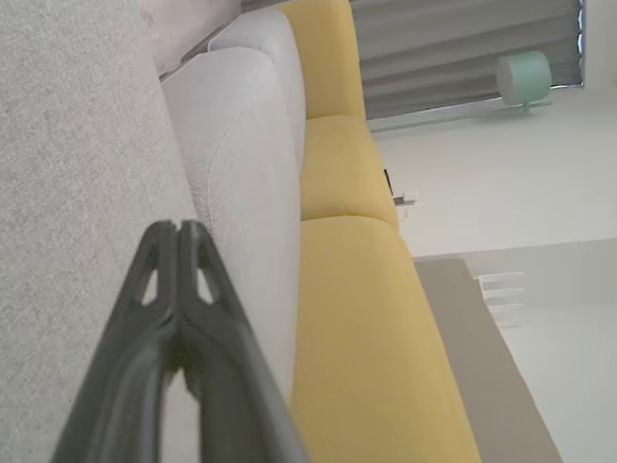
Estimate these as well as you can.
Prompt: Quick one: how much further out is point (531, 175) than point (200, 76)?
a) 1.48 m
b) 0.71 m
Response: a)

Prompt: Could you work out the distance between point (531, 175) and point (476, 148)?
a) 0.46 m
b) 0.16 m
c) 0.27 m
d) 0.77 m
Response: a)

Prompt: I want to know how far point (23, 161) is from the camera.
a) 0.18 m
b) 0.12 m
c) 0.27 m
d) 0.40 m
Response: a)

Prompt: Taking depth into account, what's the distance between point (578, 35) and point (345, 395)?
a) 5.05 m
b) 2.15 m
c) 1.40 m
d) 3.30 m
Response: d)

